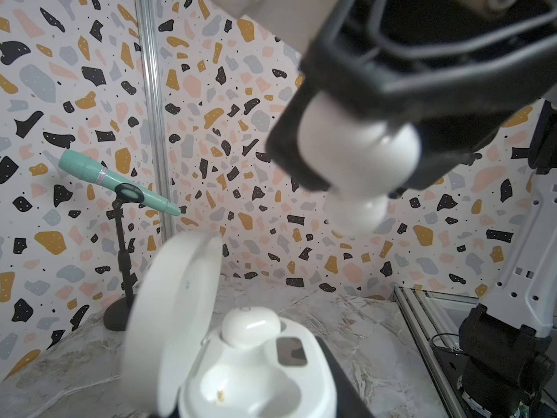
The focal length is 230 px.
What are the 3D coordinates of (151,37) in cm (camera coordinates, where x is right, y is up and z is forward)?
(-36.0, 45.0, 64.7)

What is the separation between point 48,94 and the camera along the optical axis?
16.70 inches

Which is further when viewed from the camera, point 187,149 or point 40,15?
point 187,149

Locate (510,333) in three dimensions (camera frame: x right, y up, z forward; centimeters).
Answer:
(30.7, -15.4, 33.1)

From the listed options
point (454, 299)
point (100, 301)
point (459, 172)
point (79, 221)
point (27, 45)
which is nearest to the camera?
point (27, 45)

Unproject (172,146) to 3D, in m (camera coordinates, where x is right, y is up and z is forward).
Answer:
(-0.343, 0.185, 0.732)

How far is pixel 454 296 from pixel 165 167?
0.92m

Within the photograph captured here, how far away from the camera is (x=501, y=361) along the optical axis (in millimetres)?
328

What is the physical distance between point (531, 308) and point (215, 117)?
2.416 ft

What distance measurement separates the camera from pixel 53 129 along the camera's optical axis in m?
0.43

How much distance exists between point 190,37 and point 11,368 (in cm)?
81.4

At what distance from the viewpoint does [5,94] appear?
0.36 m

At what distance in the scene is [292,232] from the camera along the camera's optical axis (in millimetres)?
728

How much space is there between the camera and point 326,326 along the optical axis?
0.53 metres

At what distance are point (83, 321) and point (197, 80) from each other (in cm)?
66.5

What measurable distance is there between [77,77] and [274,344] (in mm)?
666

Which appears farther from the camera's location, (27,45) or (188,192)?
(188,192)

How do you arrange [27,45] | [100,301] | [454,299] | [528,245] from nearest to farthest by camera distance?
1. [528,245]
2. [27,45]
3. [100,301]
4. [454,299]

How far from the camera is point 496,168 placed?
60.2 cm

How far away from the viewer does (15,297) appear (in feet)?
1.24

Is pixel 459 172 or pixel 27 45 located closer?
pixel 27 45

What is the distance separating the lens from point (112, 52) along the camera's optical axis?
21.97 inches

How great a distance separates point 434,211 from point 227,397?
0.72m
